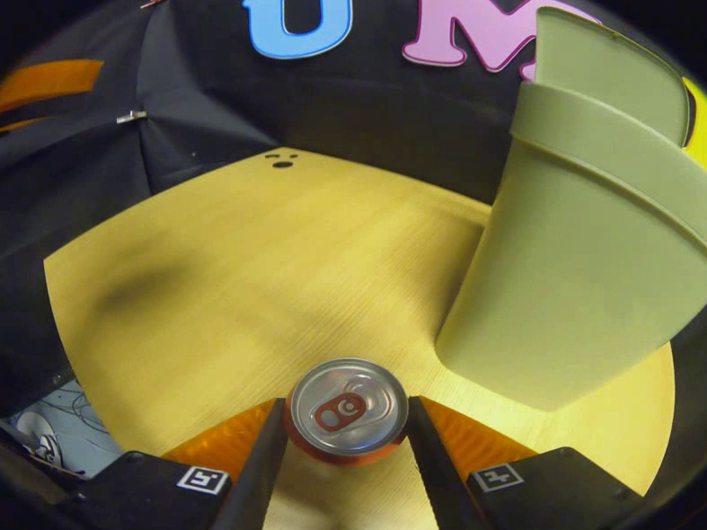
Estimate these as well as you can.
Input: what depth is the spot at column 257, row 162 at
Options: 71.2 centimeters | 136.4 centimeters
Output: 71.2 centimeters
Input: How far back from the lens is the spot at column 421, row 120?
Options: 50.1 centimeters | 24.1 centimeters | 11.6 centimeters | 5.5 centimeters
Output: 50.1 centimeters
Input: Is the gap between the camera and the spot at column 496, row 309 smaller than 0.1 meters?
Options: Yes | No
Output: No
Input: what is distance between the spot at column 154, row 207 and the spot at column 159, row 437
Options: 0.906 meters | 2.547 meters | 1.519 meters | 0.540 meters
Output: 0.540 meters
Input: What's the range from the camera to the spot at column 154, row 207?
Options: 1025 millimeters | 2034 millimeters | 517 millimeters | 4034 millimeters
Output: 517 millimeters
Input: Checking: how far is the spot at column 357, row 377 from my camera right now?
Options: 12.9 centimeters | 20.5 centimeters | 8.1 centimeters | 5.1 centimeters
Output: 12.9 centimeters
